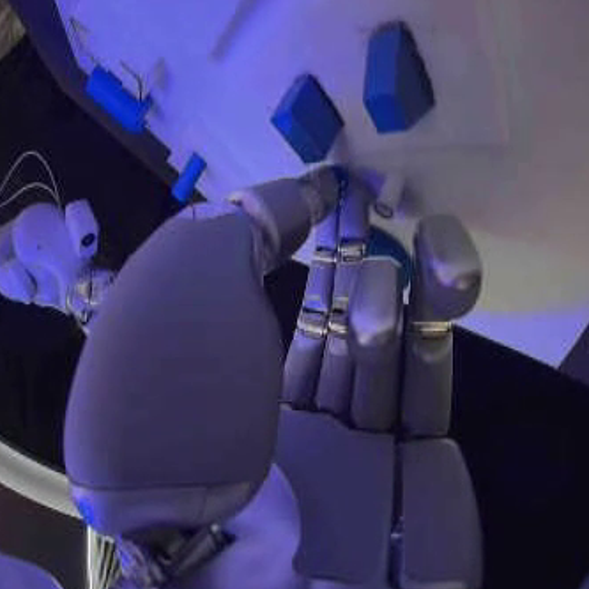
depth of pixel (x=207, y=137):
0.159 m
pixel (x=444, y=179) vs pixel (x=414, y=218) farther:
pixel (x=414, y=218)
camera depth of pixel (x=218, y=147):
0.165 m
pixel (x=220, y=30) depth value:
0.067 m
